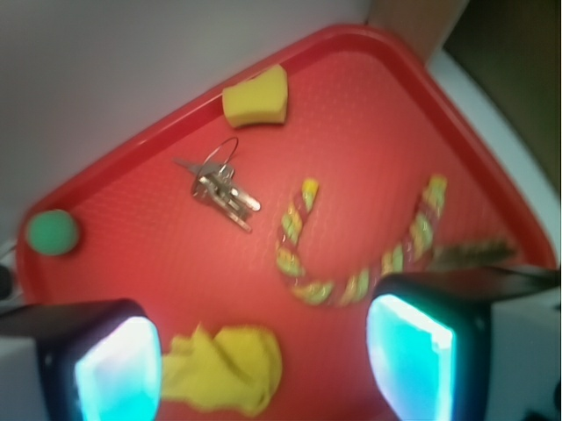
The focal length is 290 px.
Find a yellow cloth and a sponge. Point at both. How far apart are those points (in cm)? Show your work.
Yellow cloth: at (225, 367), depth ≈ 18.2 cm
Sponge: at (256, 97), depth ≈ 23.2 cm
Offset in the image plane ≈ 19.4 cm
Depth offset = 23.2 − 18.2 = 5.0 cm
Straight-line distance = √(offset in the image plane² + depth offset²) = √(19.4² + 5.0²) = 20.0 cm
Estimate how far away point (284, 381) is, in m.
0.219
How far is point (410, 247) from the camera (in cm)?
21.4
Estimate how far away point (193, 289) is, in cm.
24.1
